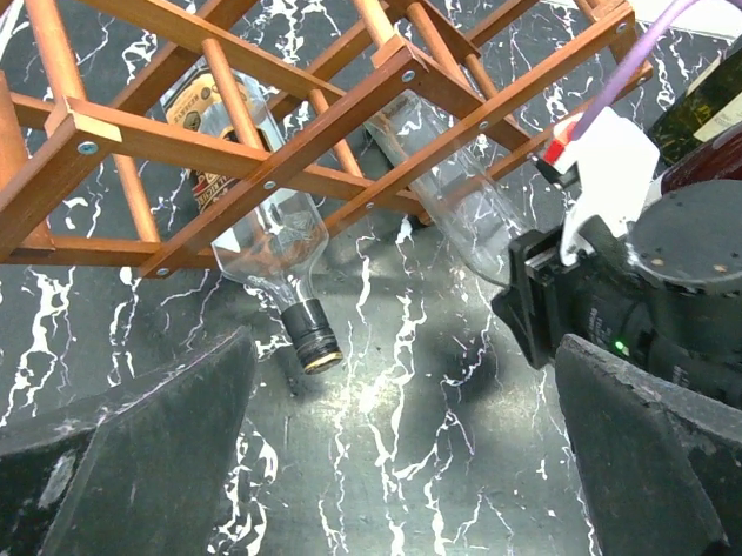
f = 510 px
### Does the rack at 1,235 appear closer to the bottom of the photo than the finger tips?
No.

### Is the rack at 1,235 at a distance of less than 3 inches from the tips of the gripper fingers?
No.

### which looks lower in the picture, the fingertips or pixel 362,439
Pixel 362,439.

